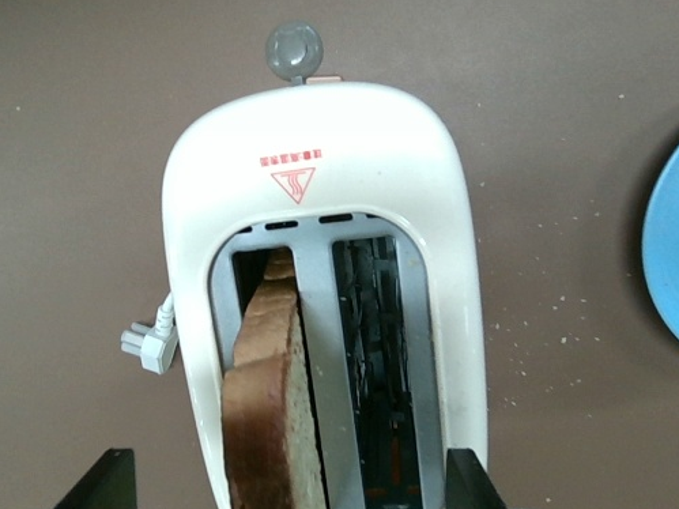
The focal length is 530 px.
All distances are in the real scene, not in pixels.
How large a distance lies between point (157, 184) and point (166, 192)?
0.174 metres

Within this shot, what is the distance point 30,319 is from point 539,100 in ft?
1.317

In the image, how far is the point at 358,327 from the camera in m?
0.223

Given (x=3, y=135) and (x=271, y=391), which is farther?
(x=3, y=135)

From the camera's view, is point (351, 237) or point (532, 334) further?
point (532, 334)

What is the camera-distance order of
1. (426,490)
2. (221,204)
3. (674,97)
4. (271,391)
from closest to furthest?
(271,391) → (221,204) → (426,490) → (674,97)

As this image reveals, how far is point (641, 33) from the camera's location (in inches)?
12.96

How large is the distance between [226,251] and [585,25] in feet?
0.888

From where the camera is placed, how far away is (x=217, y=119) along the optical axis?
0.669 feet

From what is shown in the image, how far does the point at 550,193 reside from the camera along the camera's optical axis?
35.2cm

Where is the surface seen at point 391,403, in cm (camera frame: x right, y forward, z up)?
(2.2, 22.9, -6.5)

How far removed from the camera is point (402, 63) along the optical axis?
344mm

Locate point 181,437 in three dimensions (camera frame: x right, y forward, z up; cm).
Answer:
(-12.5, 41.0, -14.5)

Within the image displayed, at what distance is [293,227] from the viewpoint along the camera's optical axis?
0.210 m

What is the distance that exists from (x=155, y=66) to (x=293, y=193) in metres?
0.214

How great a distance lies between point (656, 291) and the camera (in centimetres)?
33.6

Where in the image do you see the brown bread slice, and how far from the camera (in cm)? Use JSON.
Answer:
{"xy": [278, 445], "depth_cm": 15.2}

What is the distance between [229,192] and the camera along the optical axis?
20.3 centimetres
